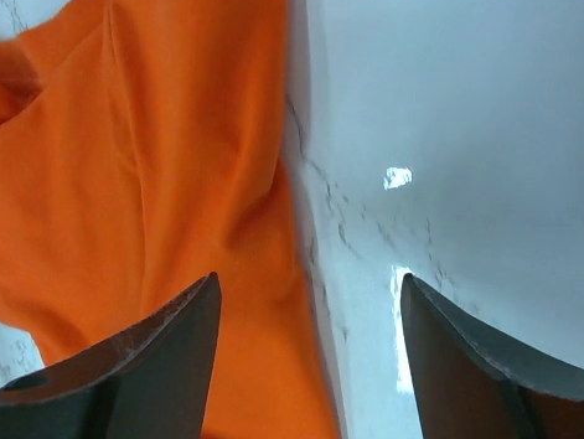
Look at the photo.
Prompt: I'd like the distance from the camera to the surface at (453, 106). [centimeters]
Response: About 14.2 centimeters.

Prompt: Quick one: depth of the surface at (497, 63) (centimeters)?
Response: About 13.3 centimeters.

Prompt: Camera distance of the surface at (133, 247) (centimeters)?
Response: About 21.7 centimeters.

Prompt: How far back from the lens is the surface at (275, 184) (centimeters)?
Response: About 17.7 centimeters.

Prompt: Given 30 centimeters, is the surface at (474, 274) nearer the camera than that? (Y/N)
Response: Y.

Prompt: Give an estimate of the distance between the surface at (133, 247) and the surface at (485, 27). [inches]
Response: About 6.5 inches.

